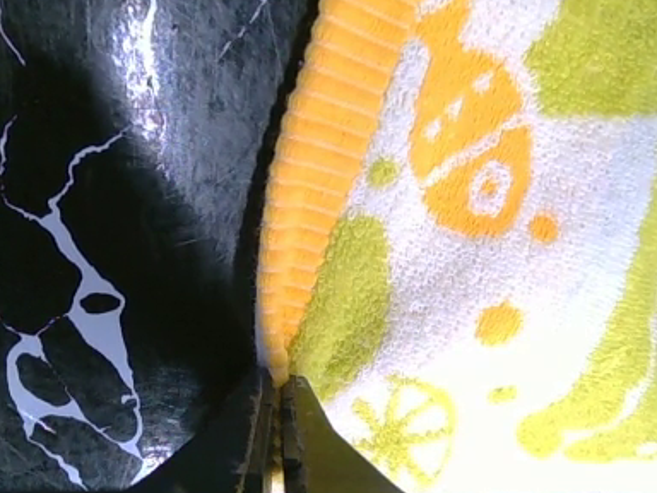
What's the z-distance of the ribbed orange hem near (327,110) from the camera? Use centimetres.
About 12.8 cm.

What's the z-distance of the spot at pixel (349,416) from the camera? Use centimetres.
About 16.0 cm.

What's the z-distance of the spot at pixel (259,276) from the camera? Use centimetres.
About 13.6 cm.

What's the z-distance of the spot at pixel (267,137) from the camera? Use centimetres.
About 12.8 cm.

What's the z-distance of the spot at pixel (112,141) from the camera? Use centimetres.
About 11.6 cm.

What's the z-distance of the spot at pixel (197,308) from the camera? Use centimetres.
About 13.5 cm.

